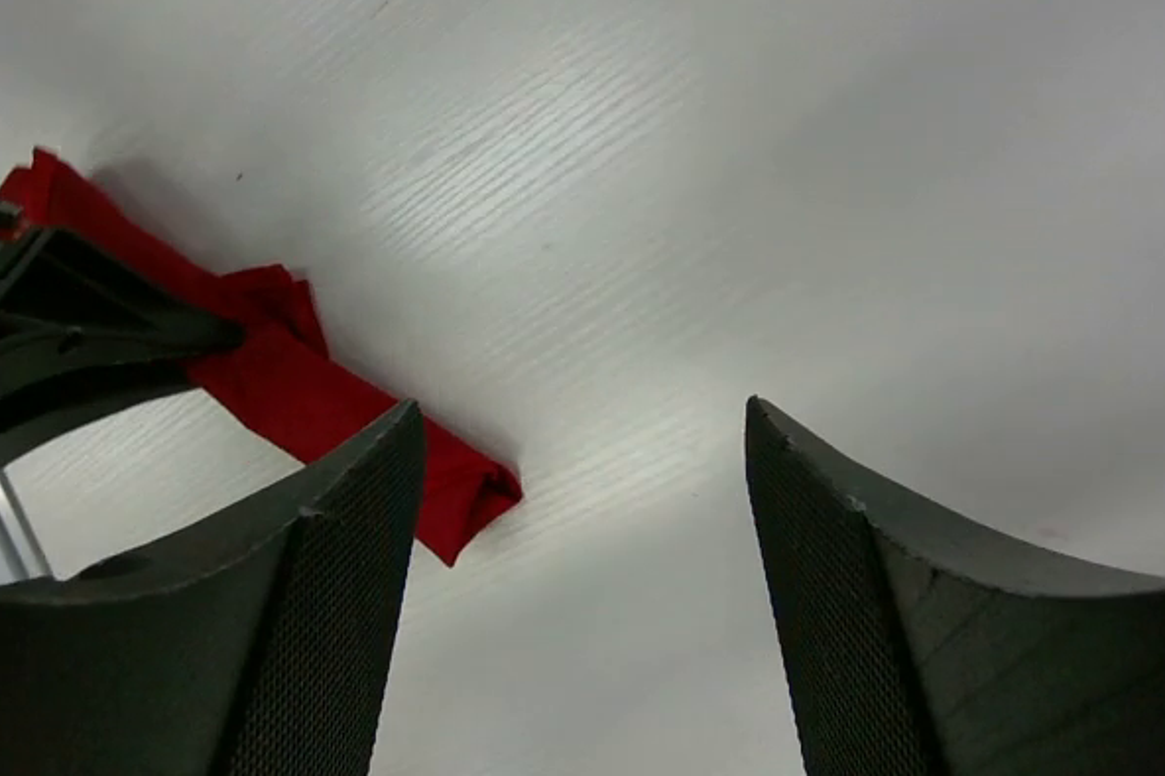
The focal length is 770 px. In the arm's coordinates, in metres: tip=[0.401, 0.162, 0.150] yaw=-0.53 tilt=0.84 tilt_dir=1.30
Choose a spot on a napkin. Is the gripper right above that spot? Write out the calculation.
Napkin: pixel (311, 392)
Spot straight below the gripper: (688, 337)
Gap right in the picture: about -0.155 m
Gap up in the picture: about -0.026 m
Picture right, in the arm's axes = (cos(yaw), sin(yaw)) = (cos(-0.53), sin(-0.53)) = (0.863, -0.506)
Picture up, in the arm's axes = (-sin(yaw), cos(yaw)) = (0.506, 0.863)
Move = gap right * picture right + gap up * picture up = -0.155 * (0.863, -0.506) + (-0.026) * (0.506, 0.863) = (-0.147, 0.056) m
New position = tip + move = (0.401, 0.162) + (-0.147, 0.056) = (0.254, 0.218) m
Length of the move = sqrt((-0.147)^2 + 0.056^2) = 0.157 m
Lined up (within 0.02 m)? 0.157 >= 0.02, so no
